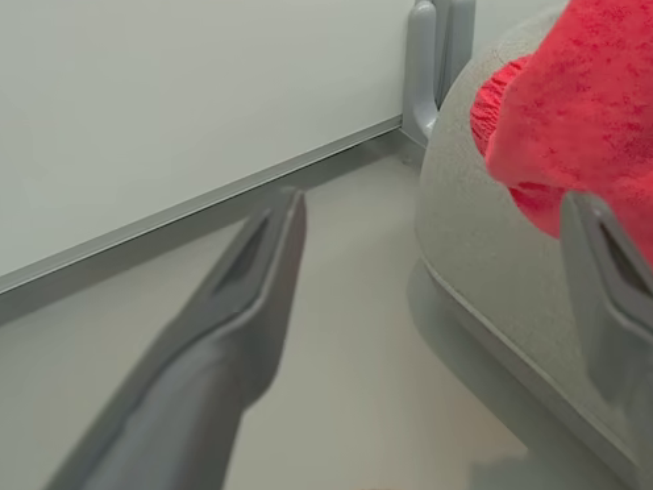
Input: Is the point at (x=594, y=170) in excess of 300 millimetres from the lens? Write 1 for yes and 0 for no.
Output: 0
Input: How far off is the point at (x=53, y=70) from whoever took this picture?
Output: 556 millimetres
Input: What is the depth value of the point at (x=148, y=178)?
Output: 681 millimetres
